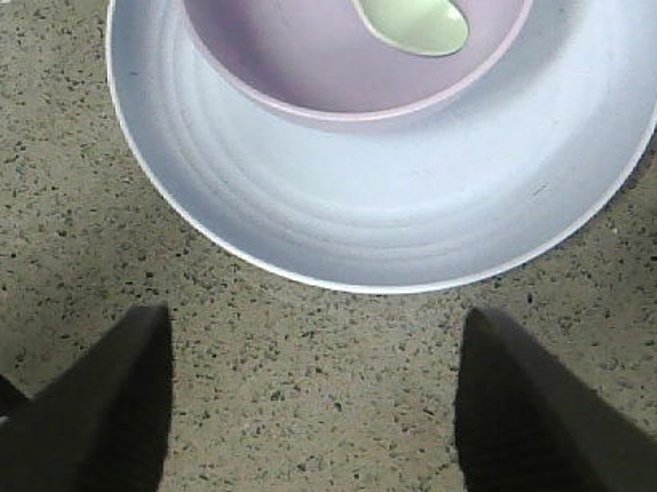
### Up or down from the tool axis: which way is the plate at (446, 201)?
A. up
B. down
B

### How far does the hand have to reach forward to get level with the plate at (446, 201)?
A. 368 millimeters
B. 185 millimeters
B

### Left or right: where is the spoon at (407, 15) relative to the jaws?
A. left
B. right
B

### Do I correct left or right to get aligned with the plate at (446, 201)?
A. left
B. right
B

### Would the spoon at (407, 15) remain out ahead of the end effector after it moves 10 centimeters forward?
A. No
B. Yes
B

